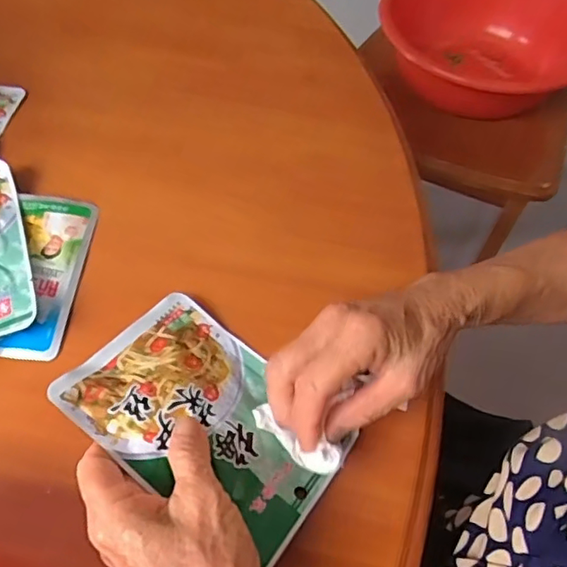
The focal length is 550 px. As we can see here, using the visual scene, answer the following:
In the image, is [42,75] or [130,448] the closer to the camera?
[130,448]

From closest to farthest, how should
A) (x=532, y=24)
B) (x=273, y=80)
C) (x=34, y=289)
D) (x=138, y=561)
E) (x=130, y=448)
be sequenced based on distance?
(x=138, y=561) < (x=130, y=448) < (x=34, y=289) < (x=273, y=80) < (x=532, y=24)

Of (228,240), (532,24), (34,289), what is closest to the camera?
(34,289)

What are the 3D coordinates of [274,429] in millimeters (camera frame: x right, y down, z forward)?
(-5, 84, 317)

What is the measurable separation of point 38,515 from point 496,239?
92.4cm

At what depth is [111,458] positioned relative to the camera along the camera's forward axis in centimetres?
28.5

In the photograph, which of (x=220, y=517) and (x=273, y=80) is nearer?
(x=220, y=517)

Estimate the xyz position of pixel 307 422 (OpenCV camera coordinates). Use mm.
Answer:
(13, 74, 294)

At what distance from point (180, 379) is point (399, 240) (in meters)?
0.198

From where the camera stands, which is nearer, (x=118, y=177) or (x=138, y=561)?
(x=138, y=561)

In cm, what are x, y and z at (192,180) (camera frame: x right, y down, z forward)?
(-7.2, -8.2, 43.8)

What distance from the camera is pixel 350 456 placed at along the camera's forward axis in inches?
12.96

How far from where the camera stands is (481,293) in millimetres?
328

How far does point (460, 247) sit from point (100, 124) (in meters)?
1.063

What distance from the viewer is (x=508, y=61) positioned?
1.016 m

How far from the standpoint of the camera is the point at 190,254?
397mm

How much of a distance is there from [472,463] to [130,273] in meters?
0.334

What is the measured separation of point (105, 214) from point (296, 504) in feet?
0.819

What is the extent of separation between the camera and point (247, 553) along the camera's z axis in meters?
0.244

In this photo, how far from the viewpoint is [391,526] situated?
0.312 meters

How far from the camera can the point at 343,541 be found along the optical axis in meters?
0.306

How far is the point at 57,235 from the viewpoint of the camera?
1.304 feet

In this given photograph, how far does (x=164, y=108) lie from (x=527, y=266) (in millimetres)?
316
